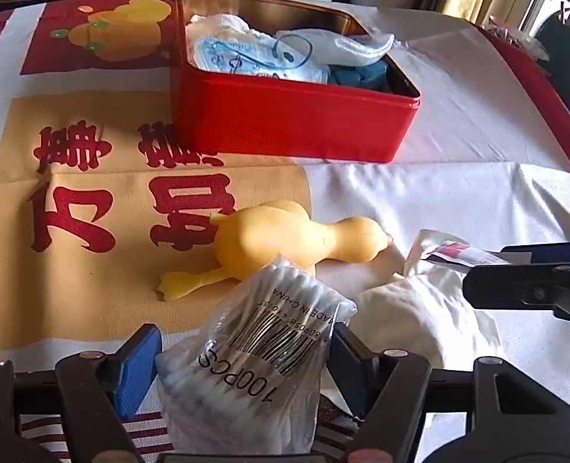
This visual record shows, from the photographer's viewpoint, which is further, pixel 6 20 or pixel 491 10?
pixel 491 10

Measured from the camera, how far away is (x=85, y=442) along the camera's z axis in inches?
2.39

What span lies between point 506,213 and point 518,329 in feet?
0.411

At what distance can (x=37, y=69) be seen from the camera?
323mm

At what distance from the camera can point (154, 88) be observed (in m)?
0.338

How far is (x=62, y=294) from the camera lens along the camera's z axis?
19.1cm

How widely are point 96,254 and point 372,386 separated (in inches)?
6.77

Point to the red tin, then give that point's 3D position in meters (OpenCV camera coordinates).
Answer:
(294,114), at (0.007, -0.079, 0.289)

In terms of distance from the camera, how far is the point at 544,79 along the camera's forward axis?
51.3 cm

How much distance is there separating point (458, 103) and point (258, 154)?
12.20 inches

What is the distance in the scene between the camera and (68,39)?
0.369 metres

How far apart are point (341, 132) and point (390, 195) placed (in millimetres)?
59

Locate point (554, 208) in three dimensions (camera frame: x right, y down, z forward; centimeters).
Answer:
(27.2, -2.2, 37.8)

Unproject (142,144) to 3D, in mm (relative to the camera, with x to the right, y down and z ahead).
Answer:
(-99, -61, 287)

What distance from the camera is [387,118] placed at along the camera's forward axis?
31.2 cm

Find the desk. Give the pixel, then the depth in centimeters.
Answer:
(509, 144), 45.3 centimeters

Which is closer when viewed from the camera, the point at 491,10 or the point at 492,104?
the point at 492,104

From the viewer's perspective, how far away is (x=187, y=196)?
0.261 m

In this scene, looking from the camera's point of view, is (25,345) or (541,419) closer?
(541,419)
